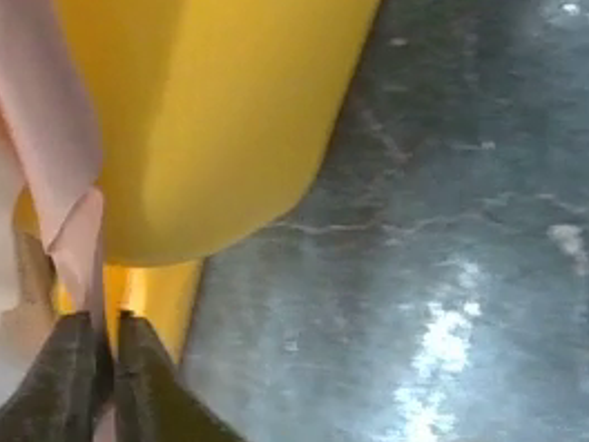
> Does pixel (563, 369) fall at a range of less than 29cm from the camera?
yes
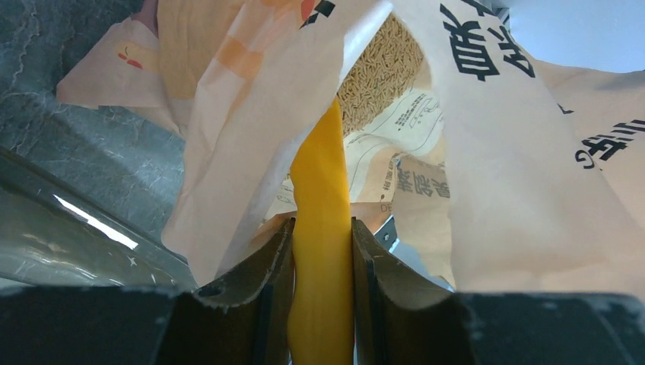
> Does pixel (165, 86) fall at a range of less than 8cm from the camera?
no
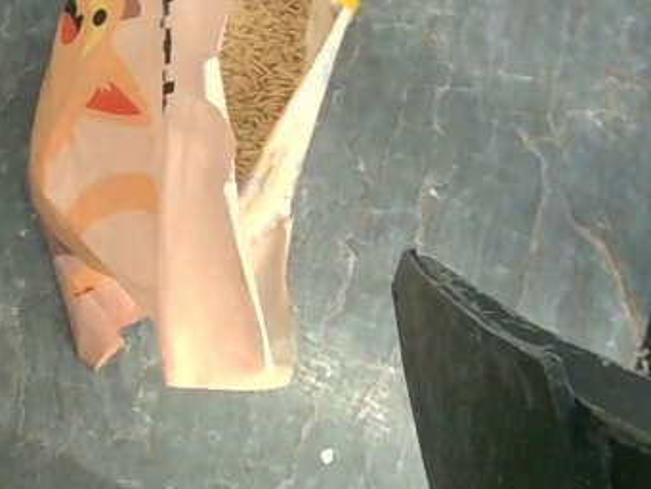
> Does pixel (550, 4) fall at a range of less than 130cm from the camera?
yes
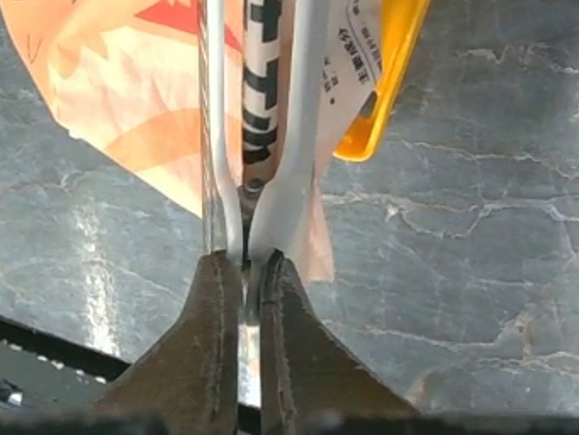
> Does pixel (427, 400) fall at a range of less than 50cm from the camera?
yes
